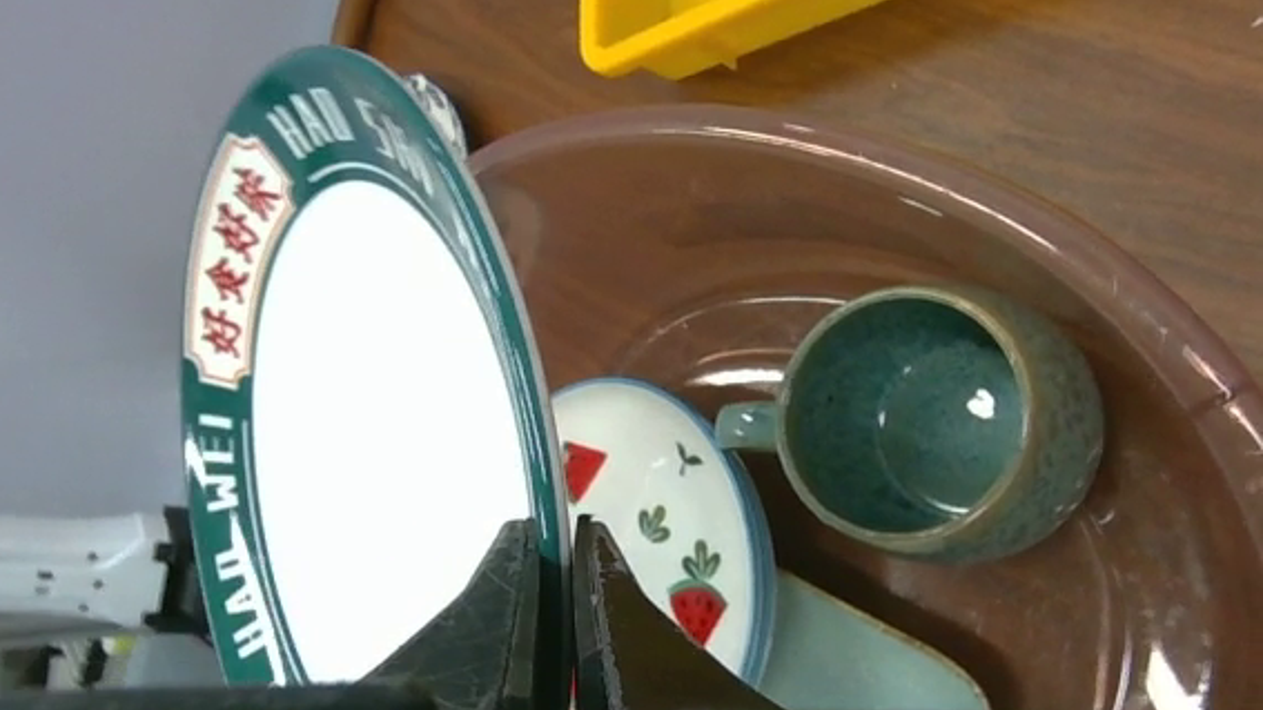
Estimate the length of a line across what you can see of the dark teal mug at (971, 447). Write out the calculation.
True span ≈ 10.8 cm
Opposite edges: (814, 327), (1063, 518)
Apparent span = √((1063 − 814)² + (518 − 327)²) = 314 px
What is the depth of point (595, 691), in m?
0.08
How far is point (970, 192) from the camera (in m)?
0.22
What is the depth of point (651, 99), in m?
0.50
